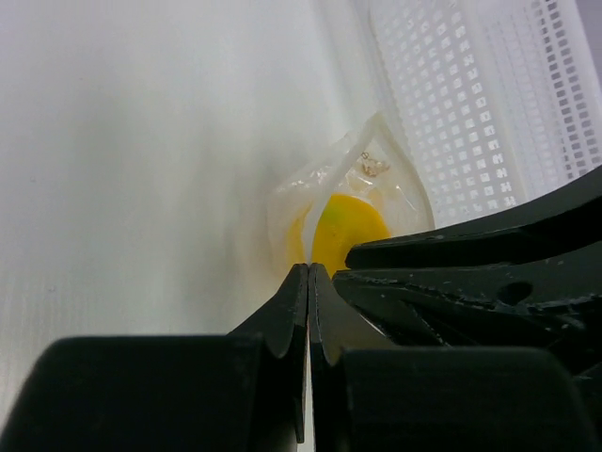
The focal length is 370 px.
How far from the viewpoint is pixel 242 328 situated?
8.5cm

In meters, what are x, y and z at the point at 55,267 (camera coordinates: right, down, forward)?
(-0.115, 0.019, 0.166)

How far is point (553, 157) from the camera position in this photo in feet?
1.42

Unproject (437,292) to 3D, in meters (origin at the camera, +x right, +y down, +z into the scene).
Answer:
(0.043, 0.021, 0.119)

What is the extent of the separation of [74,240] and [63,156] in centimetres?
4.1

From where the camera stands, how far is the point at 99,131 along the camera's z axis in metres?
0.19

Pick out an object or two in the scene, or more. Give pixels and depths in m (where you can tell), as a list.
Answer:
- fake food (346, 228): 0.191 m
- zip-top bag (361, 184)

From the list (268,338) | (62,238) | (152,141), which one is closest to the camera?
(268,338)

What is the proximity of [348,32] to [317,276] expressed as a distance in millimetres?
272

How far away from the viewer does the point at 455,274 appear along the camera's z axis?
4.73 inches

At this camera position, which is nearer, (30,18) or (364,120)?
(30,18)

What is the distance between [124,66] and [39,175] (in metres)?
0.08

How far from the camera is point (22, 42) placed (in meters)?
0.17

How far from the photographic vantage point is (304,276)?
0.13 m

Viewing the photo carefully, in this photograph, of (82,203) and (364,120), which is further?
(364,120)

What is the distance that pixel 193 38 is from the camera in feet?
0.75

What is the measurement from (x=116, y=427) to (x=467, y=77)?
0.29 metres

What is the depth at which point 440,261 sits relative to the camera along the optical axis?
14.2 cm
